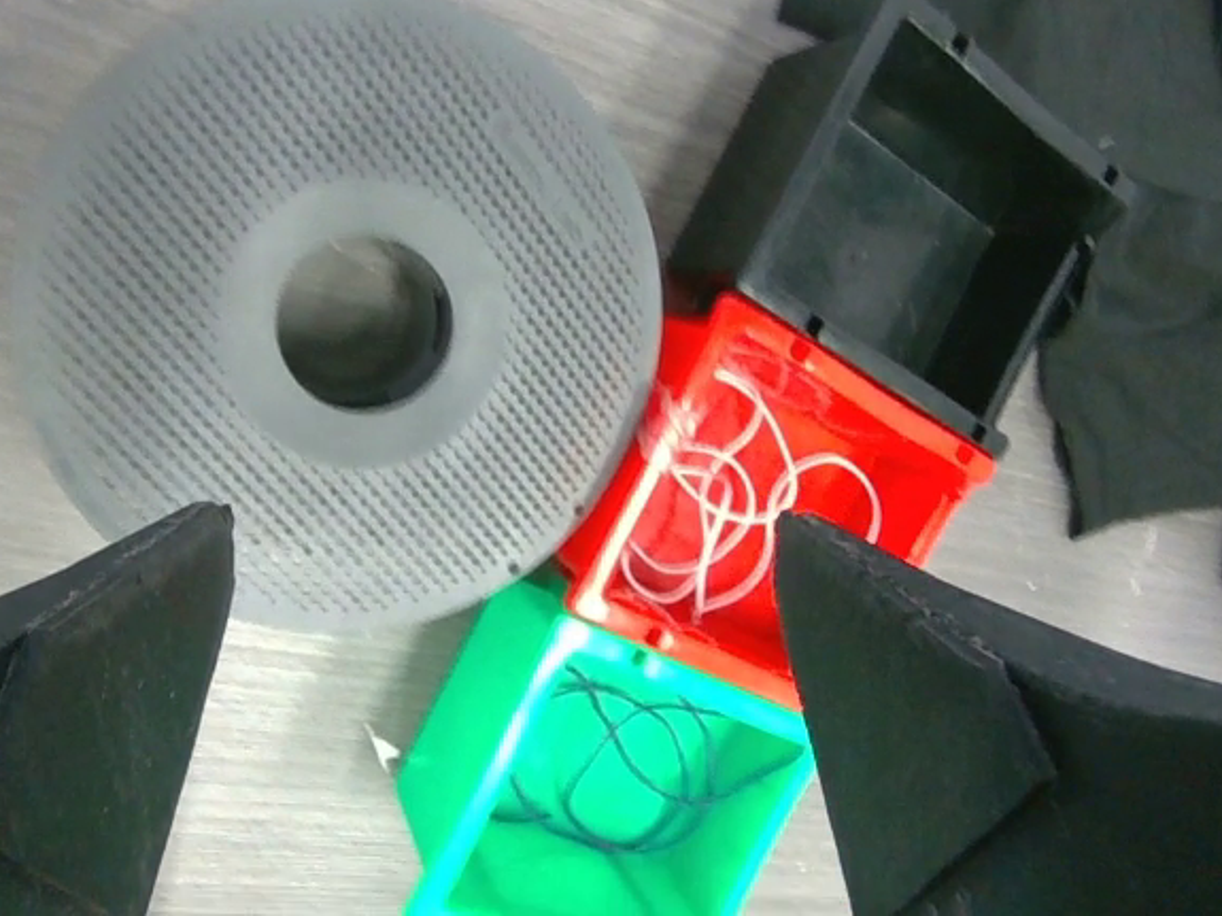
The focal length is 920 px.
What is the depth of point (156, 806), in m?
0.115
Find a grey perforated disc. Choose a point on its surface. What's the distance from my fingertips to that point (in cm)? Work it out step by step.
Where the fingertips would meet: pixel (501, 522), depth ≈ 14.9 cm
Grey perforated disc: pixel (332, 113), depth ≈ 26.8 cm
Ahead = object depth - fingertip depth = 26.8 - 14.9 = 11.9 cm
Right of the fingertips ≈ -5.1 cm
Down from the fingertips ≈ -10.5 cm
Straight-line distance = √(ahead² + right² + down²) = √(11.9² + (-5.1)² + (-10.5)²) = 16.7 cm
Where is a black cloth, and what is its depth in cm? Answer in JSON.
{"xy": [1189, 22], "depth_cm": 43.0}
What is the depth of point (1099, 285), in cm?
43.9
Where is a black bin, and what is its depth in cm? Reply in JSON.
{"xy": [908, 205], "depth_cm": 41.4}
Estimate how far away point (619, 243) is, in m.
0.304
